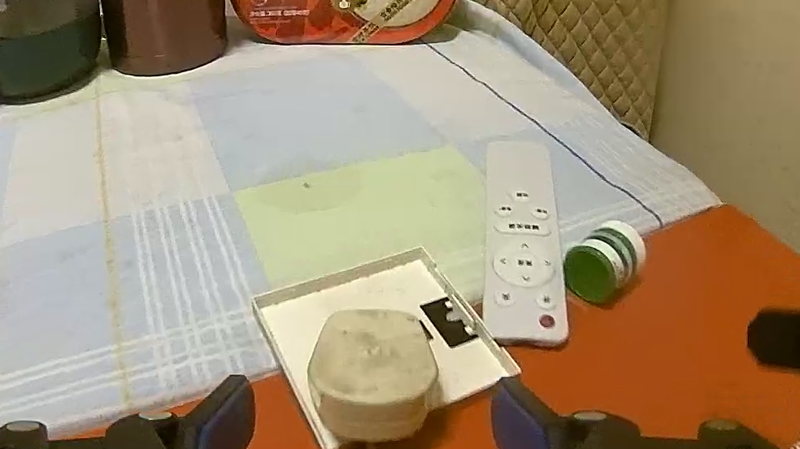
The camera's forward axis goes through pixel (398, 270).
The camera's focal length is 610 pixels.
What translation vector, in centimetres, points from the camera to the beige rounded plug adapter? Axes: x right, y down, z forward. (-0.2, 4.5, 20.0)
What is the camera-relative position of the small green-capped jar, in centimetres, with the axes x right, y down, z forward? (10.6, 1.0, 26.9)
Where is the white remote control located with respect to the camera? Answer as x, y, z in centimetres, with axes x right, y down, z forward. (7.3, 0.2, 29.6)
